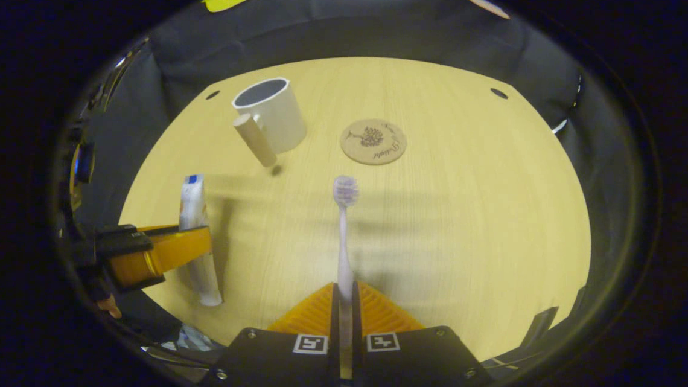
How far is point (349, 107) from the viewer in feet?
0.955

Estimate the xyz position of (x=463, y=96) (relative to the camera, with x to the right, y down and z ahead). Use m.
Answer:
(0.242, -0.229, 0.294)

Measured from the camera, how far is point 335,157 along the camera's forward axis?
23.6 cm

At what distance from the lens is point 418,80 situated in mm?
332

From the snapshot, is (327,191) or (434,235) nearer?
(434,235)

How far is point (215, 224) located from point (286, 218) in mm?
104

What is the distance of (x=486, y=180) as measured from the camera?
0.651 feet

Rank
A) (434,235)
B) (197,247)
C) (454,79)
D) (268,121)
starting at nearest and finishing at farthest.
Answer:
(197,247)
(434,235)
(268,121)
(454,79)

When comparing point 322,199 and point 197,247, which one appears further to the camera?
point 322,199

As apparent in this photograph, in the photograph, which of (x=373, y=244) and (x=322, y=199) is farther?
(x=322, y=199)

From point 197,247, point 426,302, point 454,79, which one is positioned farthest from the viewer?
point 454,79

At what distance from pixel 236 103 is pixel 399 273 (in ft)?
0.914

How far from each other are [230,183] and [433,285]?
0.916ft

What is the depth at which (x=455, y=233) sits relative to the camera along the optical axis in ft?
0.566

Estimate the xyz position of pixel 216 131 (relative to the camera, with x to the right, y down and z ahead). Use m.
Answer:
(-0.251, -0.143, 0.307)

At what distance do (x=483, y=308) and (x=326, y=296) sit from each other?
0.167 meters

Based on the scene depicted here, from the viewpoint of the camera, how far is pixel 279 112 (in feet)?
0.644

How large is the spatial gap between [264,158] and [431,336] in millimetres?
224

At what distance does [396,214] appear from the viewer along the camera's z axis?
0.626ft

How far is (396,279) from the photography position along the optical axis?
15.8 centimetres

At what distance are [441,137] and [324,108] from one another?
0.191 metres

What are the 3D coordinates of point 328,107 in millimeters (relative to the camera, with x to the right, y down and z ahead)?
(-26, -163, 296)

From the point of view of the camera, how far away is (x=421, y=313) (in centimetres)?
13.7
